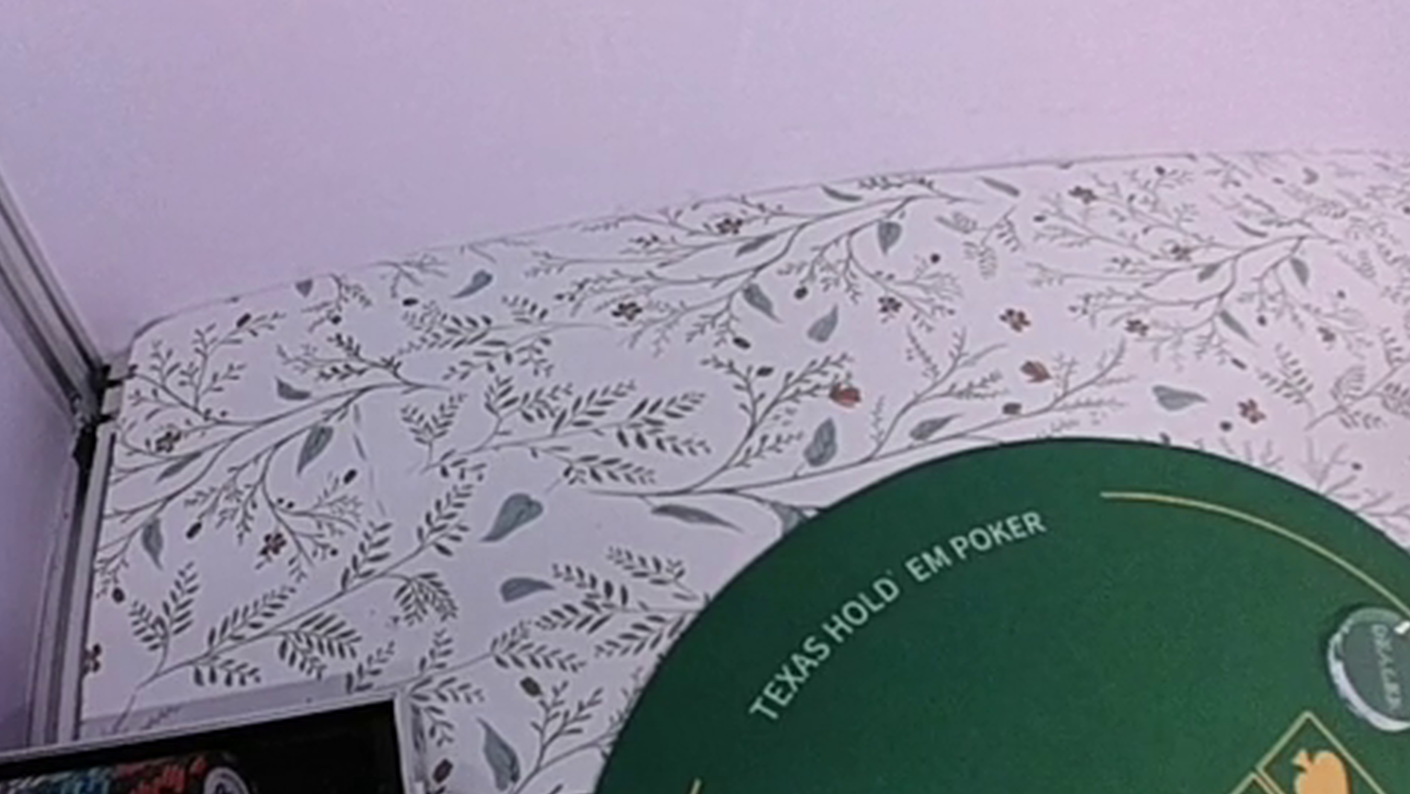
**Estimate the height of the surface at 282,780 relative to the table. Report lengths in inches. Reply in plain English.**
It's 0.7 in up.

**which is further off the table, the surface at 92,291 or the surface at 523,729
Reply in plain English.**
It's the surface at 92,291.

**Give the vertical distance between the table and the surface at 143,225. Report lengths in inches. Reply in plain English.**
It's 2.7 in up.

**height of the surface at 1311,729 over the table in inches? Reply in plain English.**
It's 0.0 in up.

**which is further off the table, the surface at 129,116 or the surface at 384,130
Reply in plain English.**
The surface at 129,116 is higher.

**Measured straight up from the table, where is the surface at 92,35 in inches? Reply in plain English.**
Its height is 7.4 in.

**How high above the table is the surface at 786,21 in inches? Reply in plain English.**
Its height is 4.6 in.

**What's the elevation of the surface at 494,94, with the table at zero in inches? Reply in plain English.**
It's 3.8 in up.

